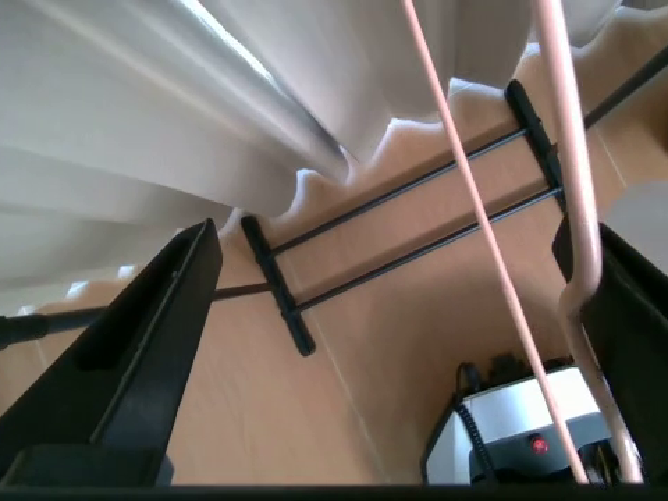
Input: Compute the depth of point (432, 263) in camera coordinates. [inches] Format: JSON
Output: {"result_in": 44}
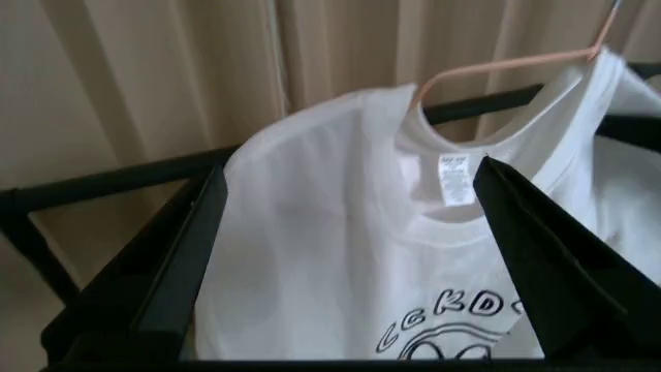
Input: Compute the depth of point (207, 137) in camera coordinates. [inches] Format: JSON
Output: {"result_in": 17}
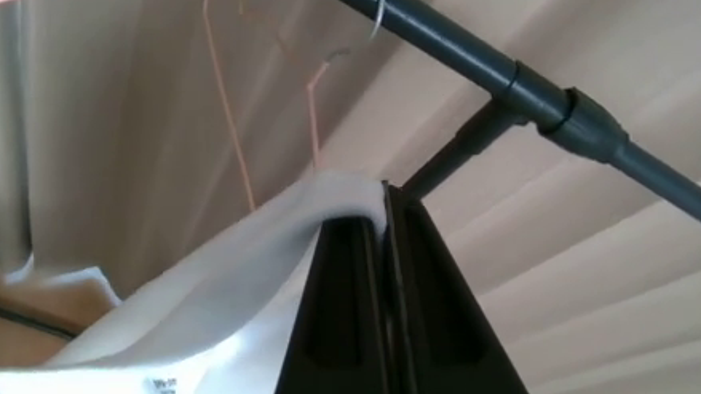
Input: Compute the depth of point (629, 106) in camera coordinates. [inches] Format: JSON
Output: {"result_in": 21}
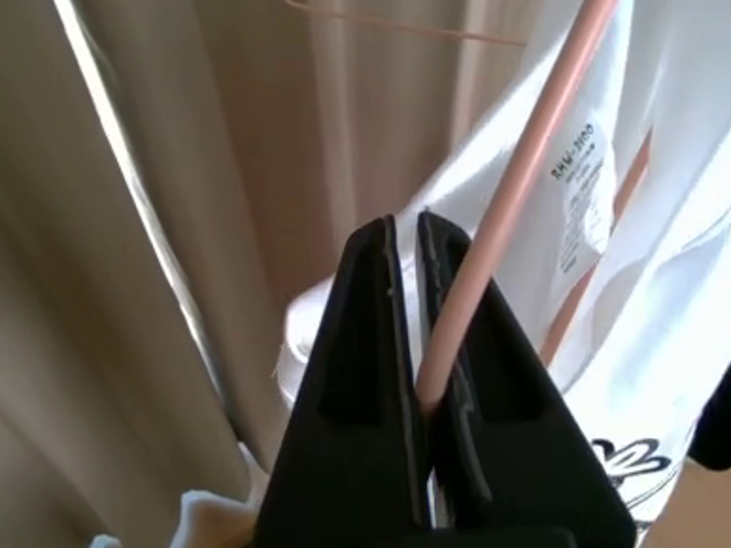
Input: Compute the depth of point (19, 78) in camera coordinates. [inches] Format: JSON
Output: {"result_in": 19}
